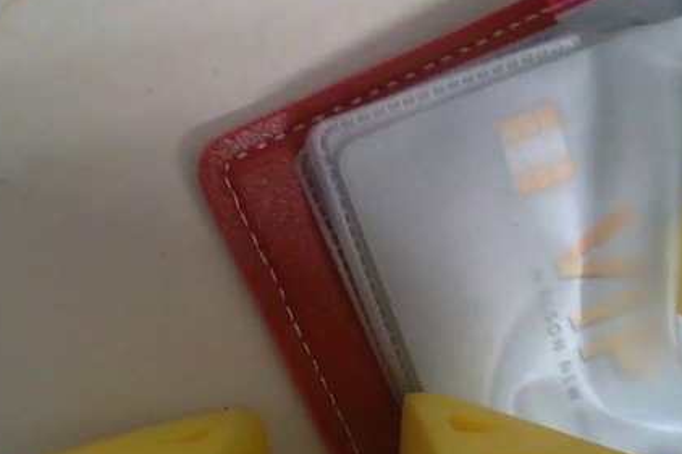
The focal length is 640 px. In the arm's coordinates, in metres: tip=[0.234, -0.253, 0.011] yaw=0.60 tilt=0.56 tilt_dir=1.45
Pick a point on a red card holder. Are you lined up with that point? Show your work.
Red card holder: at (249, 167)
Going straight down, the gripper lands at: (323, 422)
Error right in the image ≈ -0.011 m
Error up in the image ≈ 0.038 m
Image right, in the arm's axes = (cos(yaw), sin(yaw)) = (cos(0.60), sin(0.60)) = (0.825, 0.565)
Image up, in the arm's axes = (-sin(yaw), cos(yaw)) = (-0.565, 0.825)
Move = error right · image right + error up · image up = -0.011 · (0.825, 0.565) + 0.038 · (-0.565, 0.825) = (-0.031, 0.025) m
Target = tip + move = (0.234, -0.253) + (-0.031, 0.025) = (0.203, -0.228) m
Length of the move = √((-0.031)² + 0.025²) = 0.040 m
Lined up (within 0.02 m)? 0.040 ≥ 0.02, so no
